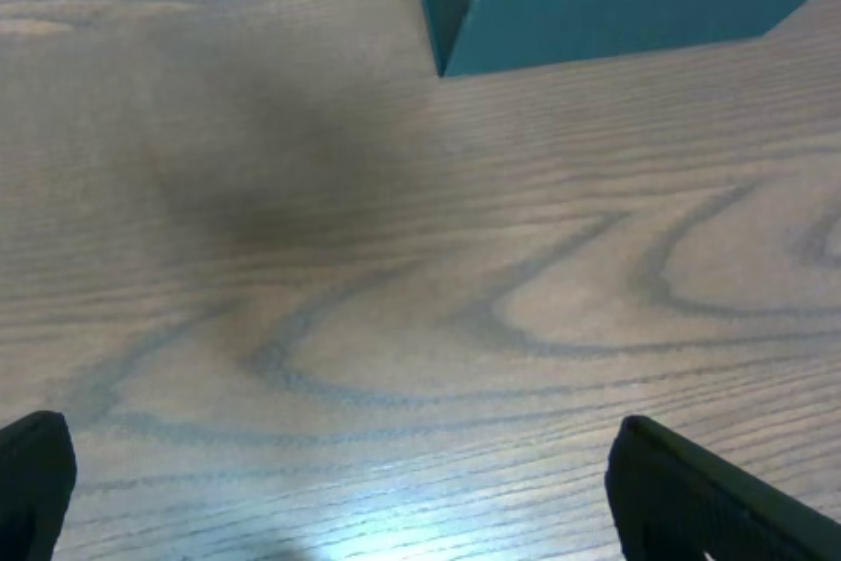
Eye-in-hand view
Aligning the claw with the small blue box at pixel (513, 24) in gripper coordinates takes 0.089 m to the right and 0.041 m up.
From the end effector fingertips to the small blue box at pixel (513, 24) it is 0.258 m.
